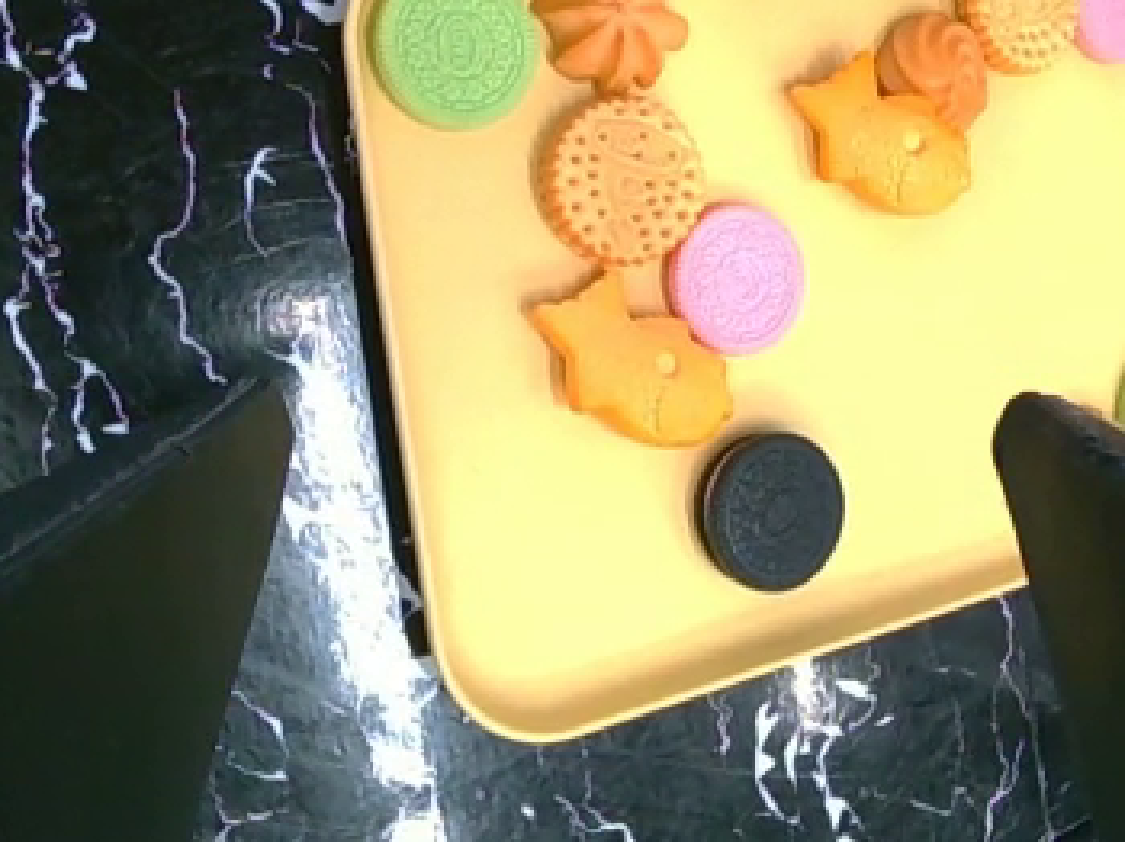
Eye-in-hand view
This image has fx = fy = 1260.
When resizing the outline of the pink cookie at pixel (737,274) to match the yellow tray at pixel (580,612), would a scale factor above 1 be an error? no
If the arm's fingers were set just wide enough for the yellow tray at pixel (580,612), would they be too narrow for the round orange cookie at pixel (625,178)? no
